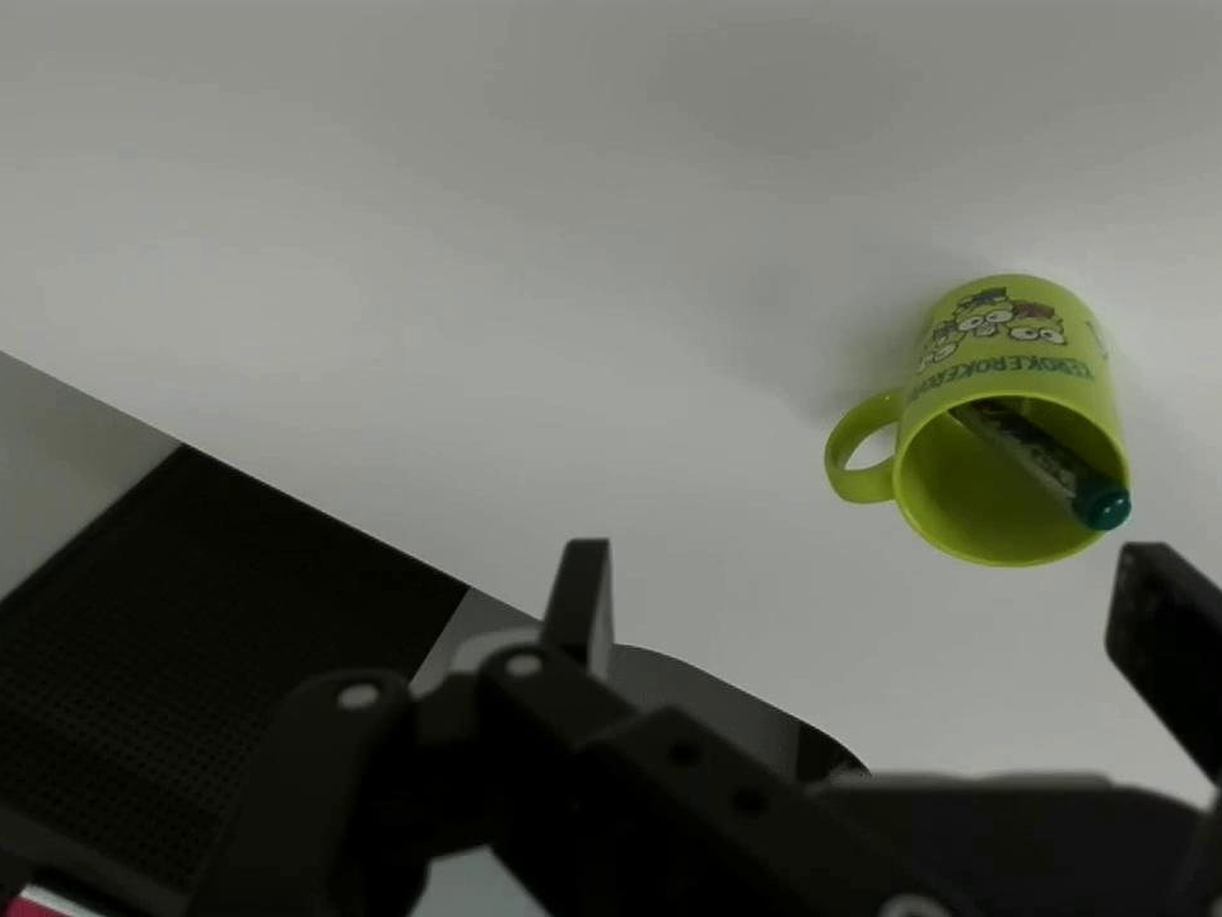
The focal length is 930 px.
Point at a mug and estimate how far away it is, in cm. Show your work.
Position in the image: (1006, 336)
Edge pixels: (934, 546), (1068, 291)
Span in the image = √((1068 - 934)² + (546 - 291)²) = 288 px
True span ≈ 12.0 cm
Distance from the camera = focal length × true span / span in the image = 930 × 12.0 / 288 = 38.8 cm
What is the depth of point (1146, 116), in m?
0.349
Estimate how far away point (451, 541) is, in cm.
60.4
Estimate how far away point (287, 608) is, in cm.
93.1
